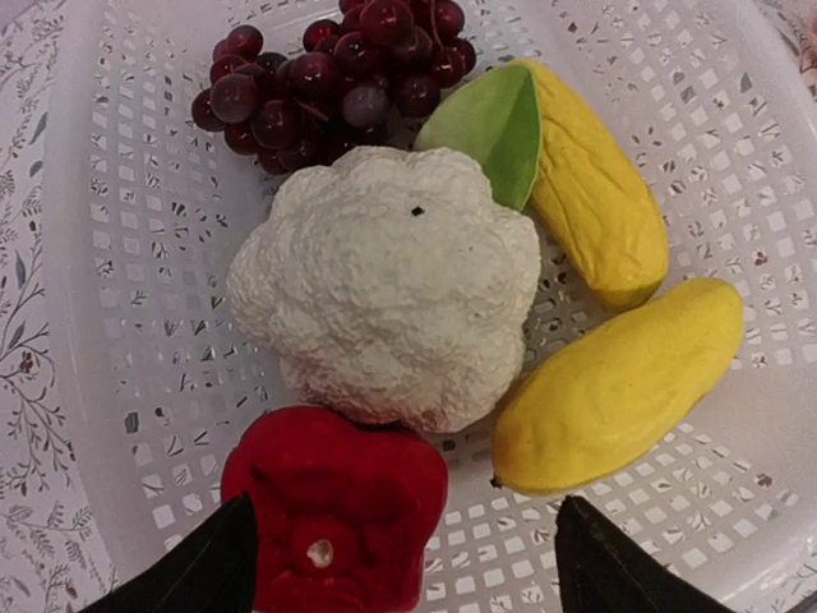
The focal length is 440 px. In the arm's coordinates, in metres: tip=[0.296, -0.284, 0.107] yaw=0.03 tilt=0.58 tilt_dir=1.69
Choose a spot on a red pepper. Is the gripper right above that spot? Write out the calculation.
Red pepper: at (347, 497)
Where the gripper would land: (409, 503)
Offset right in the picture ≈ -0.017 m
Offset up in the picture ≈ 0.001 m
Picture right, in the arm's axes = (cos(yaw), sin(yaw)) = (cos(0.03), sin(0.03)) = (1.000, 0.030)
Picture up, in the arm's axes = (-sin(yaw), cos(yaw)) = (-0.030, 1.000)
Move = offset right × picture right + offset up × picture up = -0.017 × (1.000, 0.030) + 0.001 × (-0.030, 1.000) = (-0.017, 0.000) m
New position = tip + move = (0.296, -0.284) + (-0.017, 0.000) = (0.279, -0.284) m
Distance to move = √((-0.017)² + 0.000²) = 0.017 m
Lined up (within 0.02 m)? 0.017 < 0.02, so yes
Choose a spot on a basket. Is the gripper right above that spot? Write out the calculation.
Basket: at (691, 79)
Where the gripper would land: (409, 503)
Offset right in the picture ≈ 0.172 m
Offset up in the picture ≈ 0.203 m
Picture right, in the arm's axes = (cos(yaw), sin(yaw)) = (cos(0.03), sin(0.03)) = (1.000, 0.030)
Picture up, in the arm's axes = (-sin(yaw), cos(yaw)) = (-0.030, 1.000)
Move = offset right × picture right + offset up × picture up = 0.172 × (1.000, 0.030) + 0.203 × (-0.030, 1.000) = (0.166, 0.208) m
New position = tip + move = (0.296, -0.284) + (0.166, 0.208) = (0.462, -0.076) m
Distance to move = √(0.166² + 0.208²) = 0.266 m
Lined up (within 0.02 m)? 0.266 ≥ 0.02, so no
